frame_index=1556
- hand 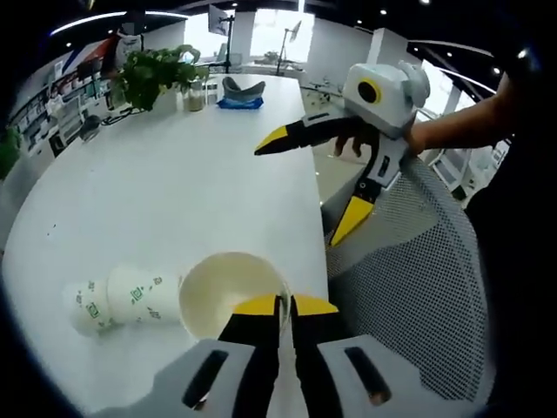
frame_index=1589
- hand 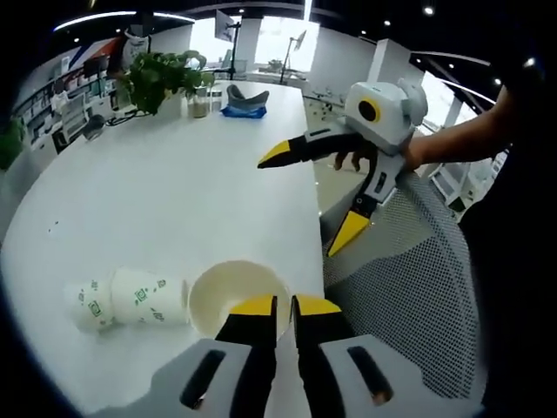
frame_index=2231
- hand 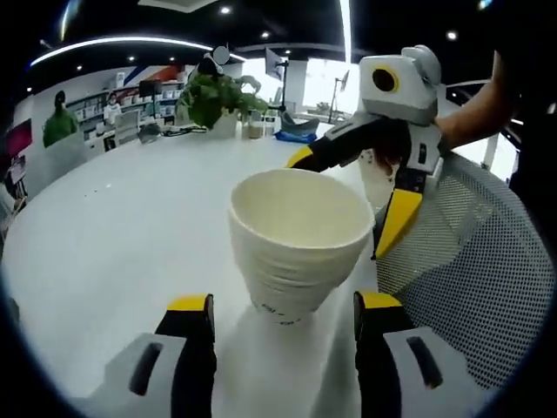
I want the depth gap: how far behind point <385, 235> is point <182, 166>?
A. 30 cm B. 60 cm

A. 30 cm

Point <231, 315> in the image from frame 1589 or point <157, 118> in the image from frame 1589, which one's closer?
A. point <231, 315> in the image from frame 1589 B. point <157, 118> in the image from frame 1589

A. point <231, 315> in the image from frame 1589

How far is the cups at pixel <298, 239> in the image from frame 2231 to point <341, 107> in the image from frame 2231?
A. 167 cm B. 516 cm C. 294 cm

B. 516 cm

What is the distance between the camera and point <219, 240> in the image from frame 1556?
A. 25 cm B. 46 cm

A. 25 cm

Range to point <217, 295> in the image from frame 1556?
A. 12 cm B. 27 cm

A. 12 cm

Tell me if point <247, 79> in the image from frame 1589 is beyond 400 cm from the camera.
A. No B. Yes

A. No

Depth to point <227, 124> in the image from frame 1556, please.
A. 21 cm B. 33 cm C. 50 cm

C. 50 cm

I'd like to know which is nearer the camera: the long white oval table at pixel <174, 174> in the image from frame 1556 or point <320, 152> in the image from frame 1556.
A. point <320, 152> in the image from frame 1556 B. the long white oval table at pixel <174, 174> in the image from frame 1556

B. the long white oval table at pixel <174, 174> in the image from frame 1556

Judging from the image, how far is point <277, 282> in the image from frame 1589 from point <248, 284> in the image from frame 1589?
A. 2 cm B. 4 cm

A. 2 cm

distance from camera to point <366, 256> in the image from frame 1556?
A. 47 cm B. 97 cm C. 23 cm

C. 23 cm

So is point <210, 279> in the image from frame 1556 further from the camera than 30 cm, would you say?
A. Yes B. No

B. No

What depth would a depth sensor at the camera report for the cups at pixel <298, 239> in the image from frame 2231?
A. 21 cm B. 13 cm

B. 13 cm

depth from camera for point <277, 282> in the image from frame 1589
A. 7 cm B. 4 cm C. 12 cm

C. 12 cm

